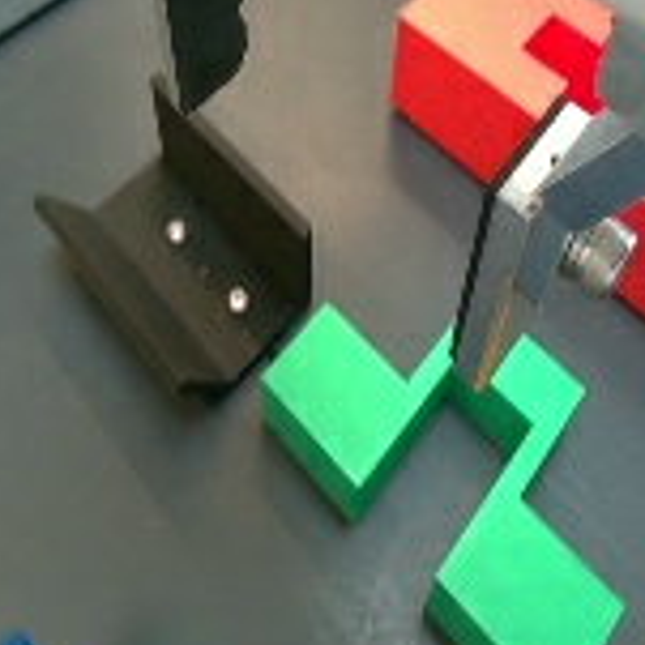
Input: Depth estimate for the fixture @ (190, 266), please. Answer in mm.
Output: 361 mm.
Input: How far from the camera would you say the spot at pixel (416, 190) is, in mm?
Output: Its depth is about 399 mm.
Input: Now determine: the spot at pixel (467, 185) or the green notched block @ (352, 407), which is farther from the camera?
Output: The spot at pixel (467, 185) is deeper.
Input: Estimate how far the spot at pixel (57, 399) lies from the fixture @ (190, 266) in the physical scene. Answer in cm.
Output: ~8.6 cm
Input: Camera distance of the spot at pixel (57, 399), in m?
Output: Estimated at 0.332 m.
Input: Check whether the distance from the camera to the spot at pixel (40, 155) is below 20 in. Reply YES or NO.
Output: YES
